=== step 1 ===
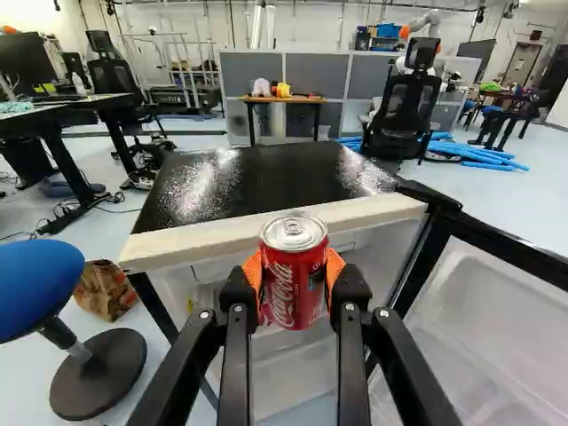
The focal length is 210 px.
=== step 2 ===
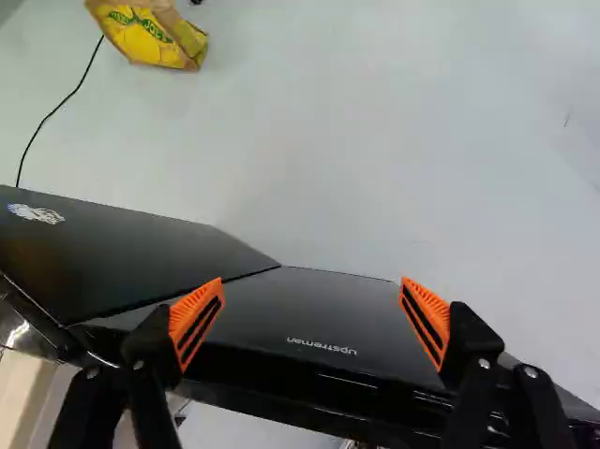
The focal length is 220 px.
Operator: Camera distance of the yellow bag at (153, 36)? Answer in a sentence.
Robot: Measured from the camera, the yellow bag at (153, 36) is 39.2 inches away.
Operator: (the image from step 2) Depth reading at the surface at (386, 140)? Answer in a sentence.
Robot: The camera sees the surface at (386, 140) at a depth of 38.1 inches.
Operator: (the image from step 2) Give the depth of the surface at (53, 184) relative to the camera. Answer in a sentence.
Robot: The camera is separated from the surface at (53, 184) by 47.2 inches.
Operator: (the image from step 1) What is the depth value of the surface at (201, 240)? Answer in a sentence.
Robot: In camera coordinates, the surface at (201, 240) has a depth of 10.1 inches.
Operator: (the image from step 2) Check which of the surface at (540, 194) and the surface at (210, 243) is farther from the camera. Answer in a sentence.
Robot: Measured from the camera, the farther of the surface at (540, 194) and the surface at (210, 243) is the surface at (540, 194).
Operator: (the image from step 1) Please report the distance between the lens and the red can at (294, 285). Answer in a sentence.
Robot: The red can at (294, 285) has a depth from the camera of 6.6 inches.
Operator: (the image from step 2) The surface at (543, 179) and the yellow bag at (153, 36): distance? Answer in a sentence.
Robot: The surface at (543, 179) and the yellow bag at (153, 36) sit about 70.7 inches from each other.
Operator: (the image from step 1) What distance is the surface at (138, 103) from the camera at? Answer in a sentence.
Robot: Looking through the camera, the surface at (138, 103) is about 91.9 inches away.
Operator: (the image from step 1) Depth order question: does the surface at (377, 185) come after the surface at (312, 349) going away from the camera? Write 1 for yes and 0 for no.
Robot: 0
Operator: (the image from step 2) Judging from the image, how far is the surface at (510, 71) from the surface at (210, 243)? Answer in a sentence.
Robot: From the surface at (510, 71) to the surface at (210, 243) it is 54.6 inches.
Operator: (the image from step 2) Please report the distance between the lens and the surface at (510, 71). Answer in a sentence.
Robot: The depth of the surface at (510, 71) is 36.0 inches.
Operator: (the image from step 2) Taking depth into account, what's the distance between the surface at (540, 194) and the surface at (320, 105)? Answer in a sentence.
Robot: A string stretched from the surface at (540, 194) to the surface at (320, 105) would measure 38.7 inches.
